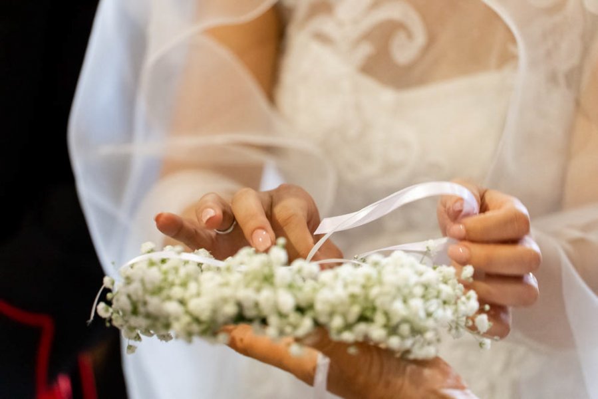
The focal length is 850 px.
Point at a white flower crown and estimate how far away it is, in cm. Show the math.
Position in the image: (294, 300)
Edge pixels: (105, 286), (488, 308)
Apparent size = sqrt((488 - 105)^2 + (308 - 286)^2) = 384 px
Physical size: about 20.0 cm
Depth = focal length * physical size / apparent size = 850 * 20.0 / 384 = 44.3 cm
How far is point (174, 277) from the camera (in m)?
0.461
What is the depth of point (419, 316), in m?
0.439
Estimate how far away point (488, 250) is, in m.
0.554
